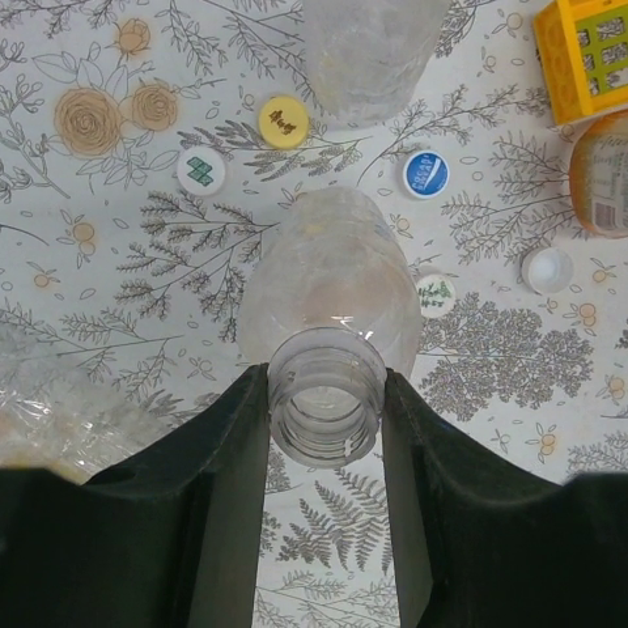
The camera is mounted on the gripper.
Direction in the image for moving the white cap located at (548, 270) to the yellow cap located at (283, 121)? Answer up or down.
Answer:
up
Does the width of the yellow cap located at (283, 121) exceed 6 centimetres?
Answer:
no
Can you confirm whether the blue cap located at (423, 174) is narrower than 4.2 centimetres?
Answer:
yes
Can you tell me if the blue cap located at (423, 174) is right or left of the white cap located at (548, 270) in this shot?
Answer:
left
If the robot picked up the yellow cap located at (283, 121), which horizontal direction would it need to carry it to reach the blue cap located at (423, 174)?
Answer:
right
